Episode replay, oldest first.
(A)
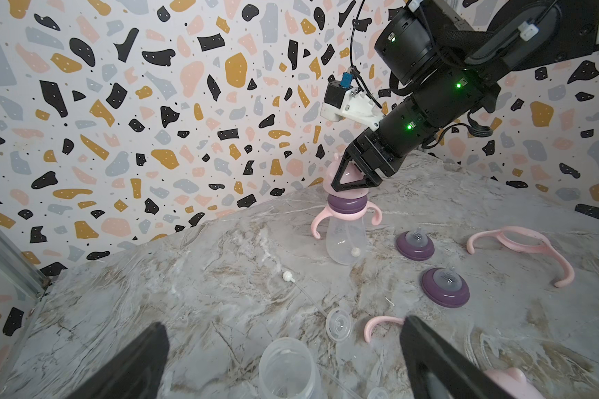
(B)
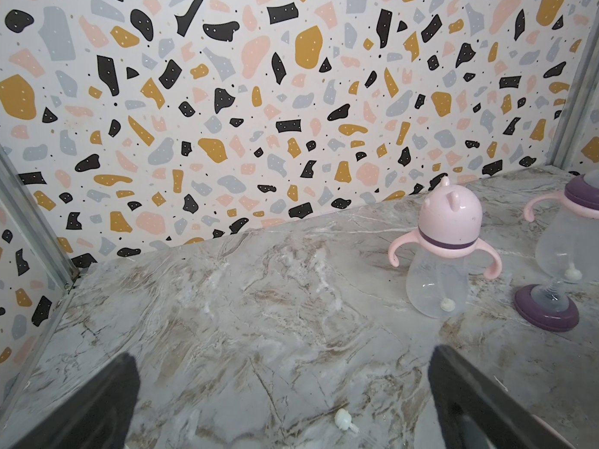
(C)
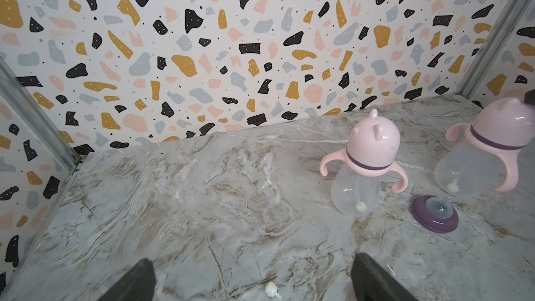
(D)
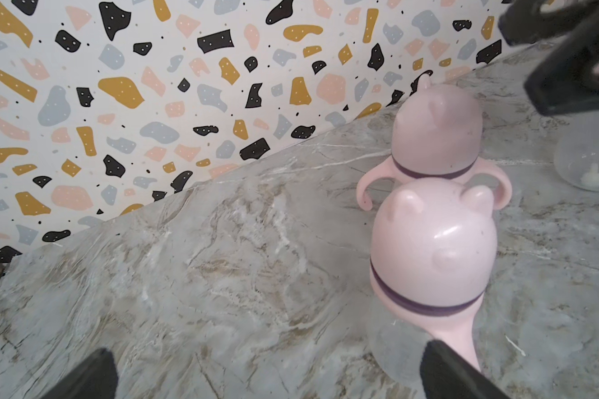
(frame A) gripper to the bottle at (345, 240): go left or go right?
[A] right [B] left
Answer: A
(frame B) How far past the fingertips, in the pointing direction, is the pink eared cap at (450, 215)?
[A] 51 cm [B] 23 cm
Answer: B
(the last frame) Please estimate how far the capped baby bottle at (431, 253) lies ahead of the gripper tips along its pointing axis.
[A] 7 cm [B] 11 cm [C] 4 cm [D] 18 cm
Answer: A
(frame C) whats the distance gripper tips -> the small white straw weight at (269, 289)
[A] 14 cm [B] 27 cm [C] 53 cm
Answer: B
